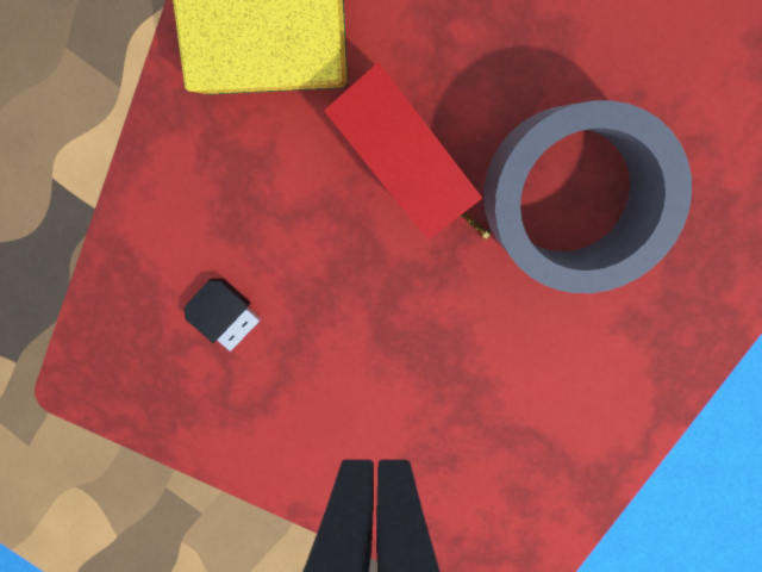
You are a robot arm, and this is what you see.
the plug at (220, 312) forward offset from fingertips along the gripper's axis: 8.9 in
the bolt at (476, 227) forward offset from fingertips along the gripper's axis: 8.8 in
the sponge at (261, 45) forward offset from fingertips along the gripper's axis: 7.8 in
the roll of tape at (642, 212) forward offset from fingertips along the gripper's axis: 7.9 in
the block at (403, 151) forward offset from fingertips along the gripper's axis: 7.0 in
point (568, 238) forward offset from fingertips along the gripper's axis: 8.9 in
